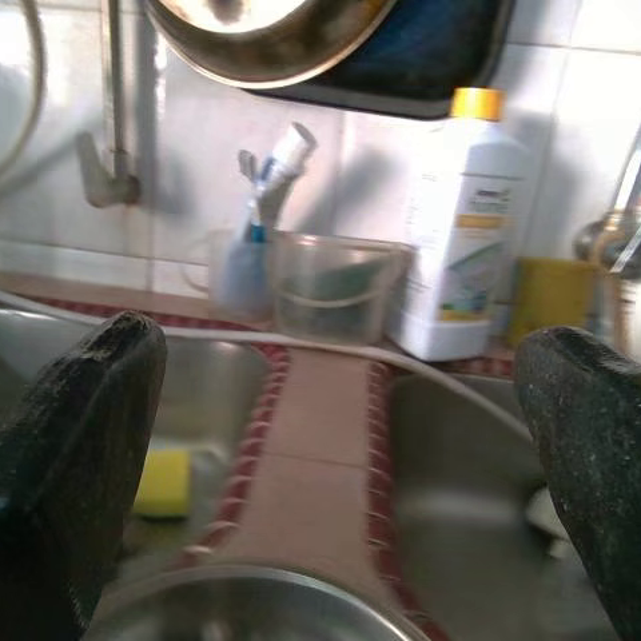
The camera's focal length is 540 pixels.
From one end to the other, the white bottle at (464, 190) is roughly 22.7 centimeters.
